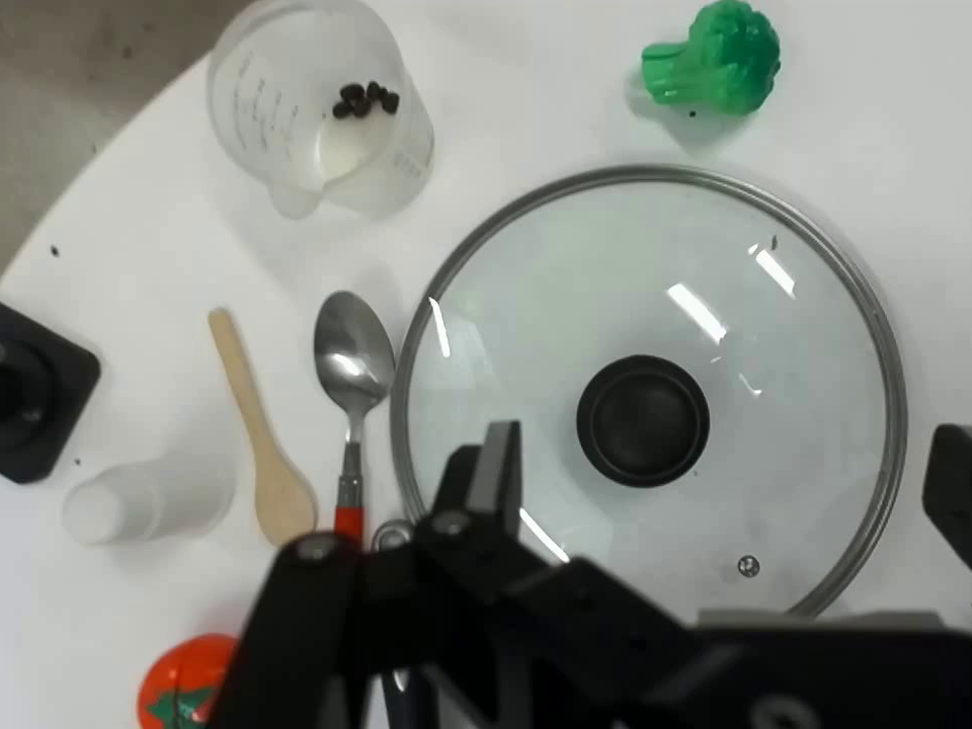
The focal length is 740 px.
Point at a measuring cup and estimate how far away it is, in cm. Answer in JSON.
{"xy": [324, 101], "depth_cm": 38.4}
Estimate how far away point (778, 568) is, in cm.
36.3
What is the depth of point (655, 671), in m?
0.080
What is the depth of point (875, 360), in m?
0.364
